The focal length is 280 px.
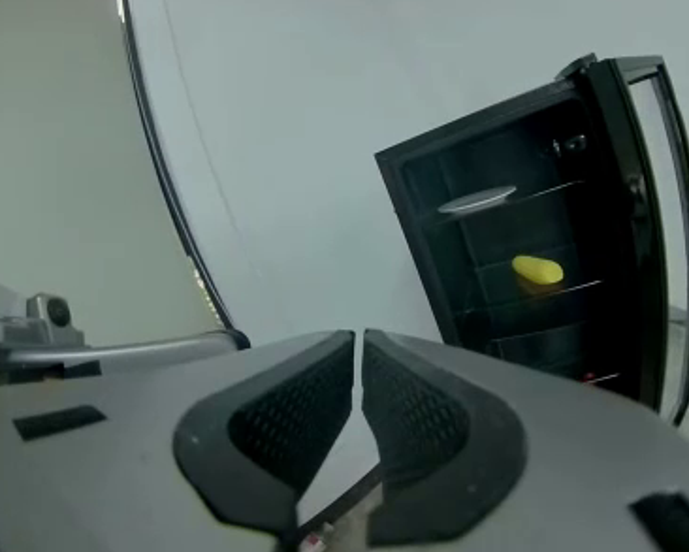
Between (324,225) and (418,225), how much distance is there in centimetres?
41.8

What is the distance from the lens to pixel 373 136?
37.15 inches

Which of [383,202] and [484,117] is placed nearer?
[484,117]

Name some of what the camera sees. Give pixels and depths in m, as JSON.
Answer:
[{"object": "yellow corn cob", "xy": [535, 272], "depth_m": 0.541}]

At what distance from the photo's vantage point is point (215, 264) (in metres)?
0.694

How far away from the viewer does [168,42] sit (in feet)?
1.808

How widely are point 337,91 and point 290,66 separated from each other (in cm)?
19.0

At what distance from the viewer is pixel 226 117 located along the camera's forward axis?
2.205 feet

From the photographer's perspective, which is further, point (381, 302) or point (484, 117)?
point (381, 302)

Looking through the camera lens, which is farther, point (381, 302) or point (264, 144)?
point (381, 302)

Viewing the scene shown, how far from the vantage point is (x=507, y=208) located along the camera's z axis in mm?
663

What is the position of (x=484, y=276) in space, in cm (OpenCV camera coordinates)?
(39.7, 1.4, 76.9)

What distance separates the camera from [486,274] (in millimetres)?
763

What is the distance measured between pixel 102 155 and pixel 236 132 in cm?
47.1

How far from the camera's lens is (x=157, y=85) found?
1.843 ft

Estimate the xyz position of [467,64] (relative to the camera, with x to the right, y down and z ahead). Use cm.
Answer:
(47.0, -77.3, 81.0)

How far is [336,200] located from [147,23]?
787mm

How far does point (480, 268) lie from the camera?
2.515 feet
